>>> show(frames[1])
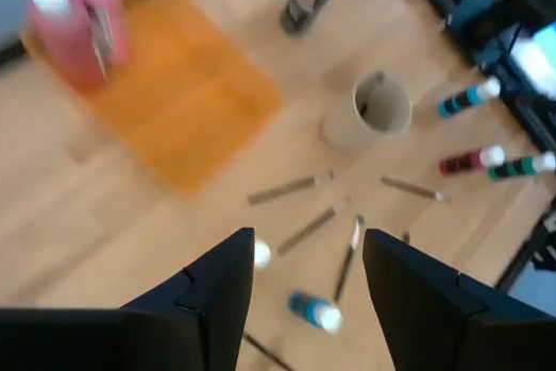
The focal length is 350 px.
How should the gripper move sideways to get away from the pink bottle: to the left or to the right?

right

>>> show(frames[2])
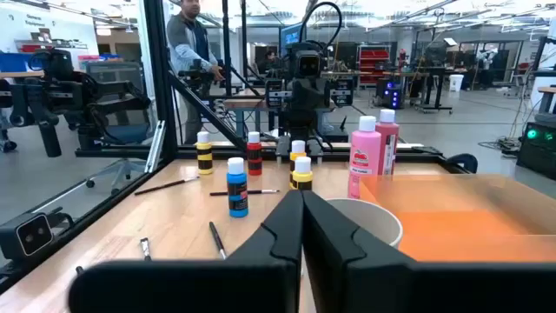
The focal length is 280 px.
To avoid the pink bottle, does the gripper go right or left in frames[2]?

left

